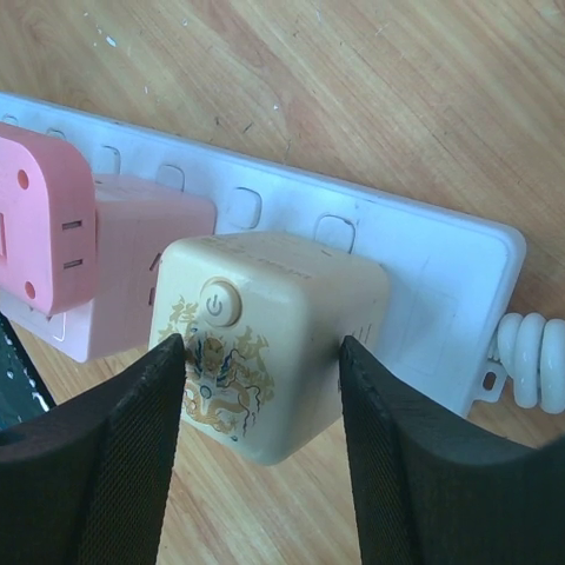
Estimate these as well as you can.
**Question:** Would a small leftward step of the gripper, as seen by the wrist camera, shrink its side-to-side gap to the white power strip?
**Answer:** no

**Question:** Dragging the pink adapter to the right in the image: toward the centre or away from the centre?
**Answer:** toward the centre

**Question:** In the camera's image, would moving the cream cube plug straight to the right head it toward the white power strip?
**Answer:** yes

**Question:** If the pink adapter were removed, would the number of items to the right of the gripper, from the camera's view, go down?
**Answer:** no

